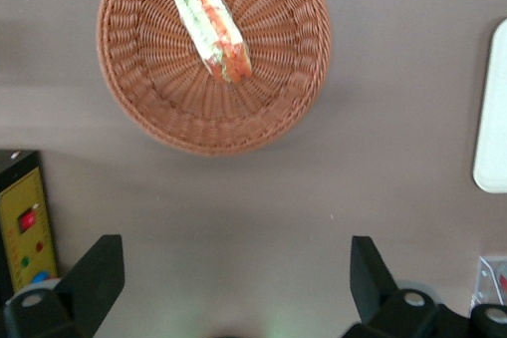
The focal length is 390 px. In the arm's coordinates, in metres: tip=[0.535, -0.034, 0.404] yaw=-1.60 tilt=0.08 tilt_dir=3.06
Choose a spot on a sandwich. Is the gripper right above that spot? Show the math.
Sandwich: pixel (211, 26)
Going straight down, the gripper lands at: (259, 87)
Error right in the picture ≈ -0.051 m
Error up in the picture ≈ 0.086 m
Picture right, in the arm's axes = (cos(yaw), sin(yaw)) = (cos(-1.60), sin(-1.60)) = (-0.029, -1.000)
Picture up, in the arm's axes = (-sin(yaw), cos(yaw)) = (1.000, -0.029)
Move = error right · picture right + error up · picture up = -0.051 · (-0.029, -1.000) + 0.086 · (1.000, -0.029) = (0.087, 0.049) m
New position = tip + move = (0.535, -0.034) + (0.087, 0.049) = (0.622, 0.015) m
Length of the move = √(0.087² + 0.049²) = 0.100 m
Lined up (within 0.02 m)? 0.100 ≥ 0.02, so no
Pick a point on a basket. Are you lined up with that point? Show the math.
Basket: pixel (141, 102)
Going straight down, the gripper lands at: (259, 87)
Error right in the picture ≈ -0.159 m
Error up in the picture ≈ -0.015 m
Picture right, in the arm's axes = (cos(yaw), sin(yaw)) = (cos(-1.60), sin(-1.60)) = (-0.029, -1.000)
Picture up, in the arm's axes = (-sin(yaw), cos(yaw)) = (1.000, -0.029)
Move = error right · picture right + error up · picture up = -0.159 · (-0.029, -1.000) + (-0.015) · (1.000, -0.029) = (-0.010, 0.159) m
New position = tip + move = (0.535, -0.034) + (-0.010, 0.159) = (0.525, 0.125) m
Length of the move = √((-0.010)² + 0.159²) = 0.159 m
Lined up (within 0.02 m)? 0.159 ≥ 0.02, so no
